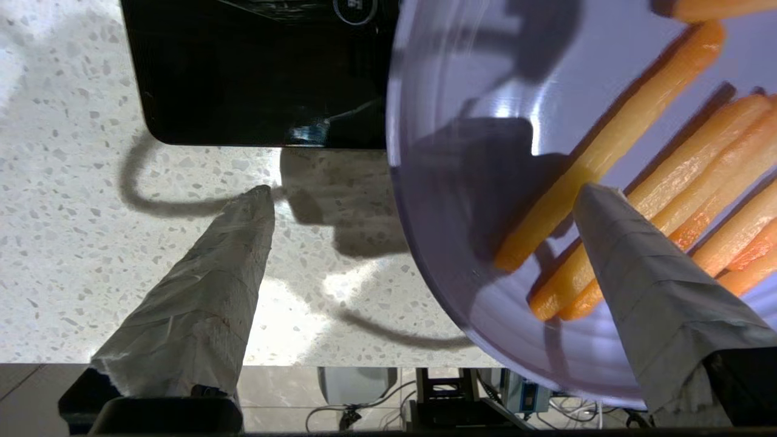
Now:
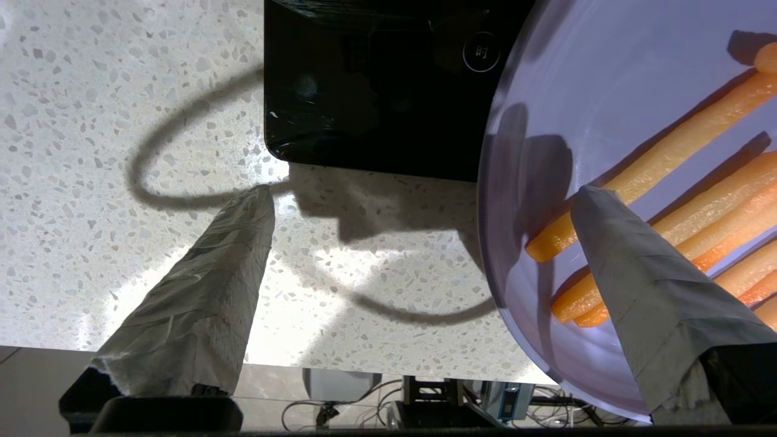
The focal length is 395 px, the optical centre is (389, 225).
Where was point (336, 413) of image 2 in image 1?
[358, 416]
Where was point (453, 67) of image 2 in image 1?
[328, 22]
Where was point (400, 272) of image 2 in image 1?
[320, 252]
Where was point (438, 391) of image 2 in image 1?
[453, 387]
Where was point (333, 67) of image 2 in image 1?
[204, 37]
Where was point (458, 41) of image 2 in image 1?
out of view
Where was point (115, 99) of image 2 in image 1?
out of view
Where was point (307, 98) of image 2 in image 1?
[184, 73]
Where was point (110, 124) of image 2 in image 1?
out of view
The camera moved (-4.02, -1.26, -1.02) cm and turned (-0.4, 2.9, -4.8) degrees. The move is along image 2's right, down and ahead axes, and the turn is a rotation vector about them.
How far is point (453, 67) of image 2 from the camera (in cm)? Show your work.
Same point in image 1: (328, 22)
Lens distortion: small
With the camera's turn undone = (328, 22) rotated by (0.4, -2.9, 4.8) degrees = (325, 12)
Shift in x = 325 - 453 = -128 px
Pixels from centre = 325 - 389 = -64 px
Depth = (focal length * move right - pixels from centre * move ahead) / shift = (395 * (-4.02) - (-64) * (-1.02)) / (-128) = (-1587.9 - 65.28) / (-128) = -1653.18 / (-128) = 12.9 cm
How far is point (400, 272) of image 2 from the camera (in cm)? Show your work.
Same point in image 1: (320, 252)
Lens distortion: small
With the camera's turn undone = (320, 252) rotated by (0.4, -2.9, 4.8) degrees = (297, 243)
Shift in x = 297 - 400 = -103 px
Pixels from centre = 297 - 389 = -92 px
Depth = (focal length * move right - pixels from centre * move ahead) / shift = (395 * (-4.02) - (-92) * (-1.02)) / (-103) = (-1587.9 - 93.84) / (-103) = -1681.74 / (-103) = 16.3 cm
